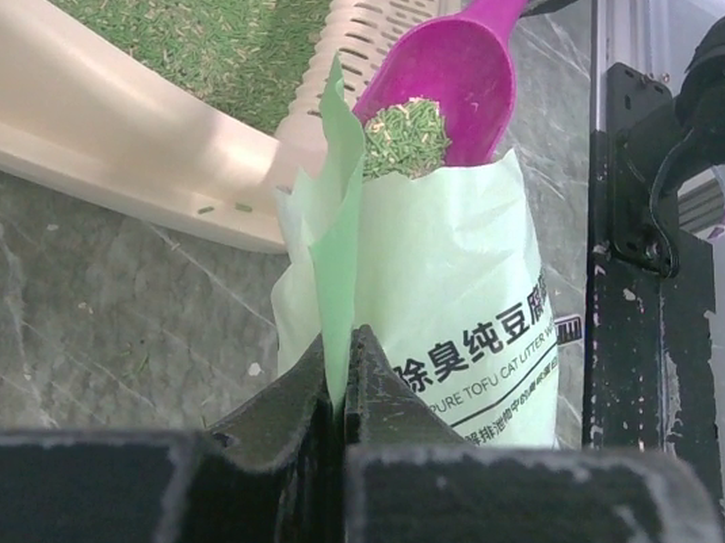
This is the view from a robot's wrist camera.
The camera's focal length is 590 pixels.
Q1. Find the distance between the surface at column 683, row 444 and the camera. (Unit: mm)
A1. 411 millimeters, roughly.

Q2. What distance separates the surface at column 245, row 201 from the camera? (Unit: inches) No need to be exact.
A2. Estimated at 10 inches.

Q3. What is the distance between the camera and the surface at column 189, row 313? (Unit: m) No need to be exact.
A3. That's 0.32 meters.

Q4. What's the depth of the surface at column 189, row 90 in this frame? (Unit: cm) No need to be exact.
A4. Somewhere near 36 centimeters.

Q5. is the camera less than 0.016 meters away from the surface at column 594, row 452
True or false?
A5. False

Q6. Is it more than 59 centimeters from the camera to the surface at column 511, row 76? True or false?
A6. False

